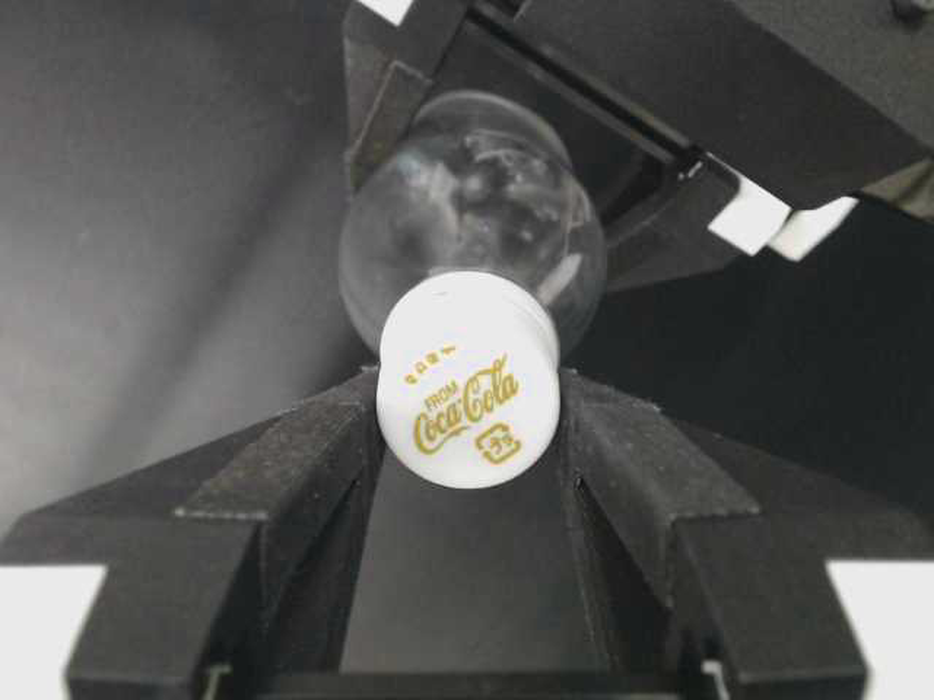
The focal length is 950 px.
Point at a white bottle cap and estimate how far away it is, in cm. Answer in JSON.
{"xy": [469, 400], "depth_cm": 14.0}
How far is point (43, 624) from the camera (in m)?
0.08
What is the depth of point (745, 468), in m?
0.10
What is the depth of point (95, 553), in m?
0.08
